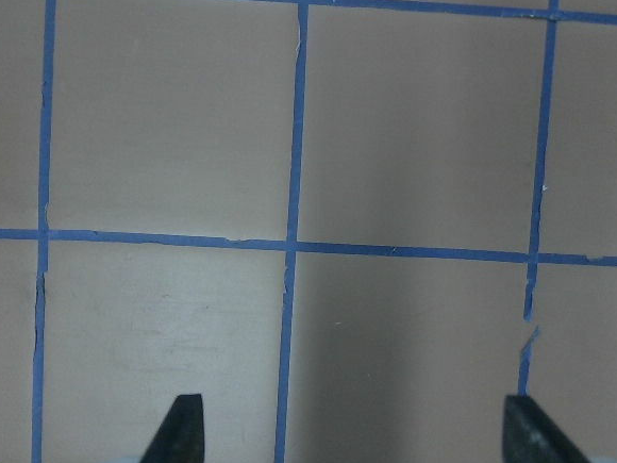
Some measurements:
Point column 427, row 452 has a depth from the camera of 19.6 in.
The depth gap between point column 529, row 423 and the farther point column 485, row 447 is 14.5 in.
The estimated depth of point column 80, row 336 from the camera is 19.1 in.
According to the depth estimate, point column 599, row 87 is 19.0 in from the camera.
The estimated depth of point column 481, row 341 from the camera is 19.4 in.
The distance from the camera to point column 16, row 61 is 18.5 in.
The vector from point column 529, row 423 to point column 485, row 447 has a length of 16.7 in.
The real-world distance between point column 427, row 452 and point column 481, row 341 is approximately 4.9 in.
